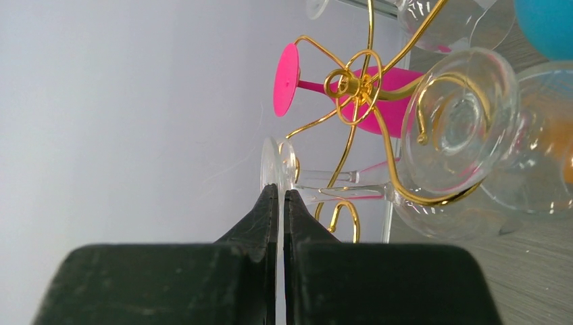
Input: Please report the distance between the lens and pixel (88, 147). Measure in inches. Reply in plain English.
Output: Pixel (88, 147) lies at roughly 20.2 inches from the camera.
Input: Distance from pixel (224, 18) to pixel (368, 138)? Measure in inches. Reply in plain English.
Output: Measured in 3D, the distance from pixel (368, 138) to pixel (224, 18) is 16.5 inches.
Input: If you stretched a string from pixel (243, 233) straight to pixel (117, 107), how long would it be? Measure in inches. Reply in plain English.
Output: The direct distance between pixel (243, 233) and pixel (117, 107) works out to 21.4 inches.
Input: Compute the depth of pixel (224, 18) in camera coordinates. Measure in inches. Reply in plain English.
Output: Measured from the camera, pixel (224, 18) is 23.1 inches away.
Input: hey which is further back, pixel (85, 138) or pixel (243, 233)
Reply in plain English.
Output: Of pixel (85, 138) and pixel (243, 233), the one farther from the camera is pixel (85, 138).
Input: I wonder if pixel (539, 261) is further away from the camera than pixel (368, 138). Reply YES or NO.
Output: NO
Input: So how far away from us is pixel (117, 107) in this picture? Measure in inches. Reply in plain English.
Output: Pixel (117, 107) lies at roughly 20.8 inches from the camera.
